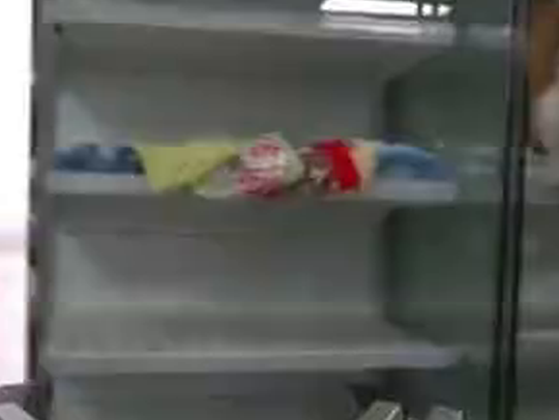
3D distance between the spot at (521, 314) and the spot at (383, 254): 0.41m
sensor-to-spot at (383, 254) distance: 1.81m
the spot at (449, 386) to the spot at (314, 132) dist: 0.71m
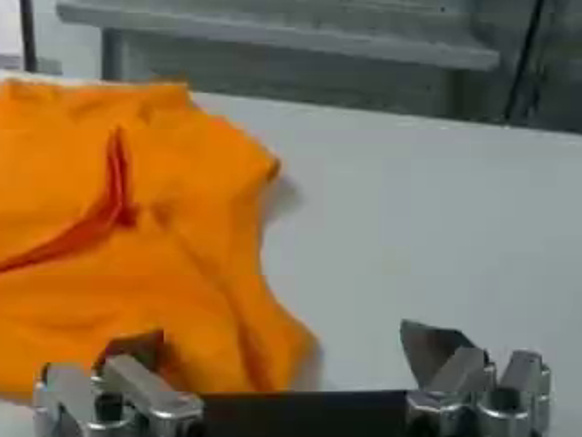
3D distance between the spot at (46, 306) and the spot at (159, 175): 0.14m
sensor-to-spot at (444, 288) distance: 0.31m
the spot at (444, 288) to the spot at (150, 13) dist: 1.07m
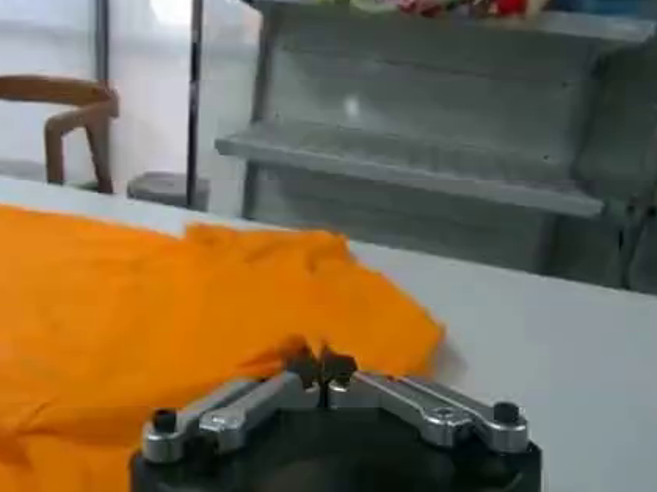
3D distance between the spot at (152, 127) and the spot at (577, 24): 1.46m
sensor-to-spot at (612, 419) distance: 0.32m
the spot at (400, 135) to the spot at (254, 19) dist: 0.53m
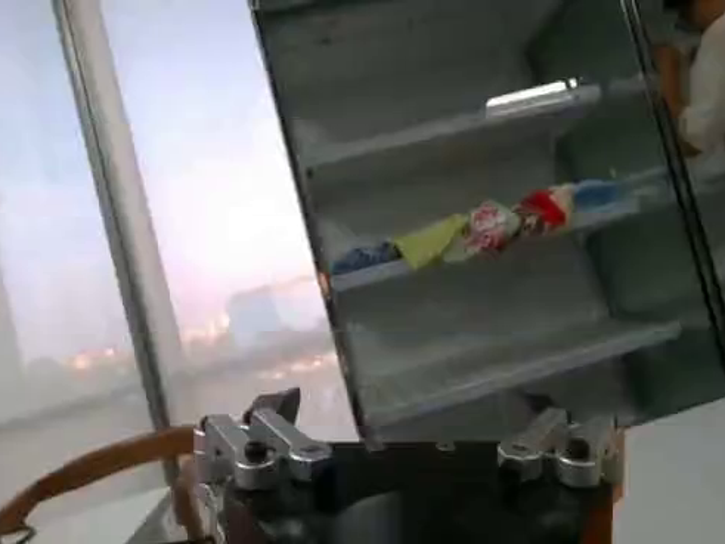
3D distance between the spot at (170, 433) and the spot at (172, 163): 0.95m
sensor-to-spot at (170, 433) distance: 1.59m
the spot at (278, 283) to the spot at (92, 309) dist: 0.68m
